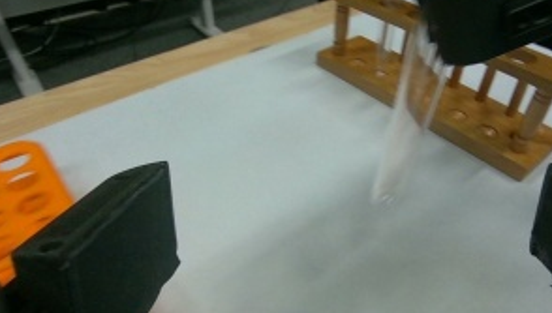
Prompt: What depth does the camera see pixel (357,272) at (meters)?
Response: 0.25 m

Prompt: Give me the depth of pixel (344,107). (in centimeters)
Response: 38 cm

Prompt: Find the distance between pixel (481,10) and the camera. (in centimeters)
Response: 10 cm

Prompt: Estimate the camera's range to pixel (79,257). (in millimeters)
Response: 65 mm

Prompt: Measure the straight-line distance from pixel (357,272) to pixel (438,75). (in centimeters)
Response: 16 cm

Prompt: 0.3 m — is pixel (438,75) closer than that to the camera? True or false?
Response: True

